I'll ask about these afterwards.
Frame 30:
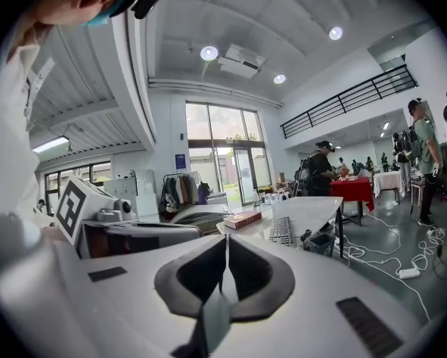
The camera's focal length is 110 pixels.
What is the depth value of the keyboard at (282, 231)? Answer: Approximately 55 centimetres.
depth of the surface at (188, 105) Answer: Approximately 417 centimetres.
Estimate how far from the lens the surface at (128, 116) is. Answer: Approximately 152 centimetres.
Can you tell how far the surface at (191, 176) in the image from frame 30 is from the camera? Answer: Approximately 330 centimetres.
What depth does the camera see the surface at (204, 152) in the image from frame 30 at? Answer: Approximately 421 centimetres.
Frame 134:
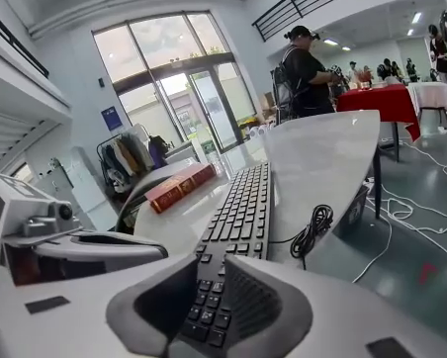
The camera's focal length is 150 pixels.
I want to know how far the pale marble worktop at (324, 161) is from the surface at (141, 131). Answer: Approximately 311 centimetres.
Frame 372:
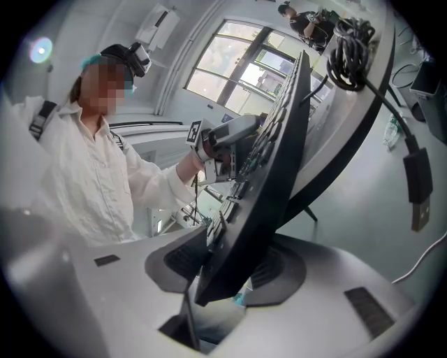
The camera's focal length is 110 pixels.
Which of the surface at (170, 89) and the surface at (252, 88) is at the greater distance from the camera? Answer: The surface at (170, 89).
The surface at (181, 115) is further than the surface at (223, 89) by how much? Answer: Approximately 70 centimetres.
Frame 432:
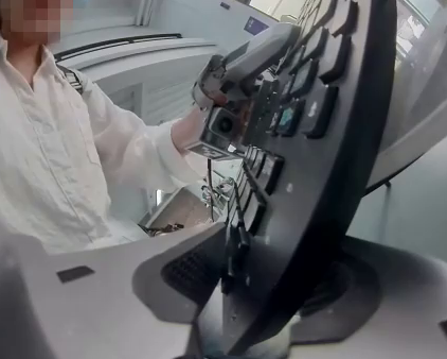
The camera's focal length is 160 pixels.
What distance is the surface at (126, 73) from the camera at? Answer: Approximately 158 centimetres.
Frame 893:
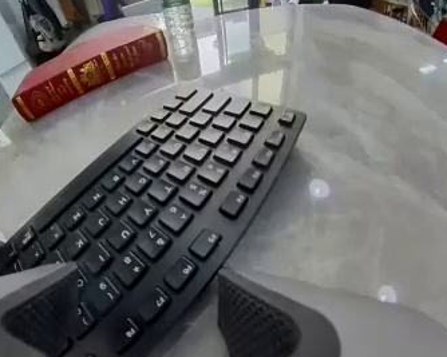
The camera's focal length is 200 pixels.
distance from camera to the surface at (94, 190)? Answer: Approximately 11 centimetres.
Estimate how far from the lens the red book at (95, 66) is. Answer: Approximately 24 centimetres.
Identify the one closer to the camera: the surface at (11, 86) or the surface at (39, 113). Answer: The surface at (39, 113).
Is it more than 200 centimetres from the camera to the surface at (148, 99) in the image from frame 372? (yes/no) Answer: Yes.
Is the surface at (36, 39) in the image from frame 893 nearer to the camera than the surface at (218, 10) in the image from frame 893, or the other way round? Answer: The surface at (36, 39) in the image from frame 893.
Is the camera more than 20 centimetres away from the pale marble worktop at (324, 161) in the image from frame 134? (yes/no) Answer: Yes.
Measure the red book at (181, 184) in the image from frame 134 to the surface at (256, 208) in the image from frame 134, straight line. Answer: Approximately 32 centimetres.
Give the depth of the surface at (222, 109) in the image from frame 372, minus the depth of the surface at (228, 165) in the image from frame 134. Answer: 249 centimetres.
